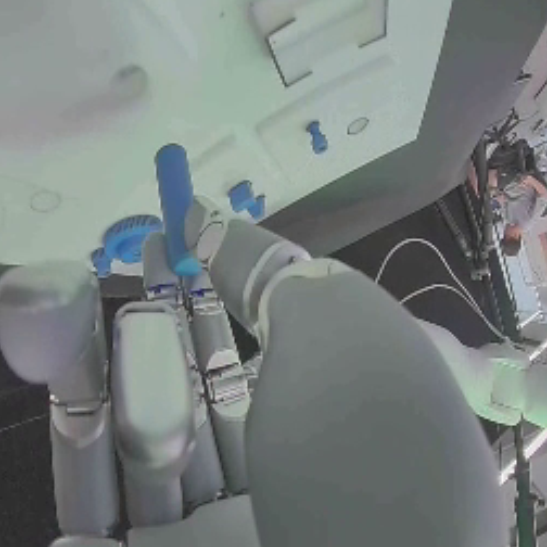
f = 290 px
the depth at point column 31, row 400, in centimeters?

55.5

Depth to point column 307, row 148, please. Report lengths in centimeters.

26.1

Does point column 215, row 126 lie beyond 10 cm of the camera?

yes

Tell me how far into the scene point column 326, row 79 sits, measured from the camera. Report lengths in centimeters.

18.9

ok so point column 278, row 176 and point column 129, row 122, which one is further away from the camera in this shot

point column 278, row 176

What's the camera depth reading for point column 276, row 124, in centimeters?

21.7

